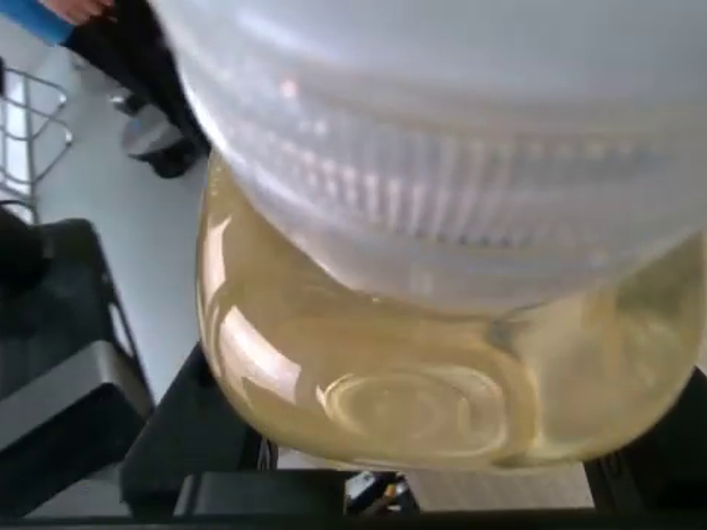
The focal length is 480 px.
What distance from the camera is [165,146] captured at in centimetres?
187.5

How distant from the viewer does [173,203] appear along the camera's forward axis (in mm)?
1822

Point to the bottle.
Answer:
(461, 265)

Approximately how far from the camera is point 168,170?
189.8 cm

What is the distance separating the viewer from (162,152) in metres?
1.89
